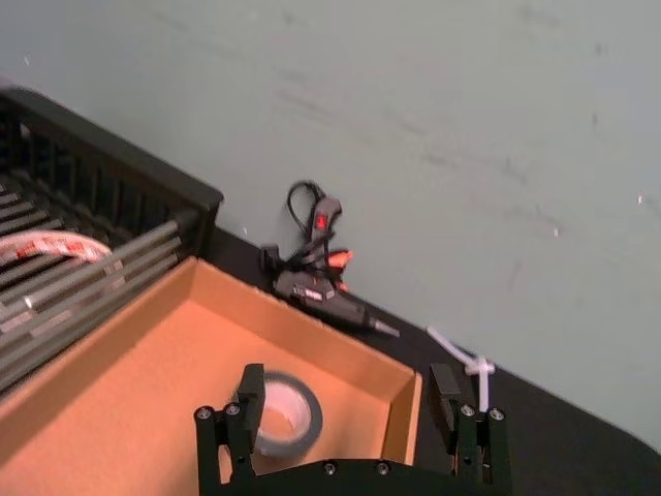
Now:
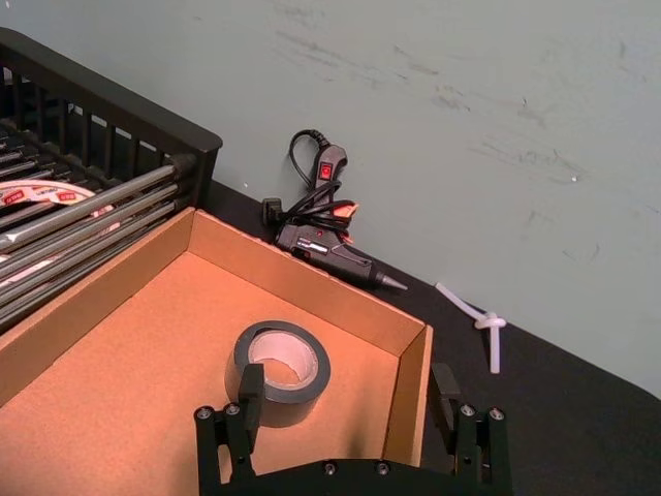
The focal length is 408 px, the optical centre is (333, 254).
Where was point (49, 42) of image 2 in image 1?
[63, 95]
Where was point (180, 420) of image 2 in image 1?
[177, 469]
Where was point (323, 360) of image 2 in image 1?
[316, 411]
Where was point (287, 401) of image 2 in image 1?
[281, 454]
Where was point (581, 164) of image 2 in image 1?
[562, 220]
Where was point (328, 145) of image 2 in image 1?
[324, 196]
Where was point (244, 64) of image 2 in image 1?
[246, 120]
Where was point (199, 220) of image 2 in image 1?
[200, 270]
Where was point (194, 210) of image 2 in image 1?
[196, 260]
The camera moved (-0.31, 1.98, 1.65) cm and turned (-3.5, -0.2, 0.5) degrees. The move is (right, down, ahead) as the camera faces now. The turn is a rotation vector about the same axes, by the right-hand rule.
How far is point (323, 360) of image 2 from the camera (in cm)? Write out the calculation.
In image 1: (316, 411)
Lens distortion: small
Corrected for the turn = (316, 411) rotated by (3.5, 0.2, -0.5) degrees = (319, 383)
Parallax in y = 383 - 360 = 23 px
Pixels from centre = 383 - 254 = 129 px
Depth = (focal length * move down - pixels from centre * move ahead) / parallax = (408 * 1.98 - 129 * 1.65) / 23 = (807.84 - 212.85) / 23 = 594.99 / 23 = 25.9 cm
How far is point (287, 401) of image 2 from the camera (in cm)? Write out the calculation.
In image 1: (281, 454)
Lens distortion: small
Corrected for the turn = (281, 454) rotated by (3.5, 0.2, -0.5) degrees = (285, 424)
Parallax in y = 424 - 401 = 23 px
Pixels from centre = 424 - 254 = 170 px
Depth = (focal length * move down - pixels from centre * move ahead) / parallax = (408 * 1.98 - 170 * 1.65) / 23 = (807.84 - 280.5) / 23 = 527.34 / 23 = 22.9 cm
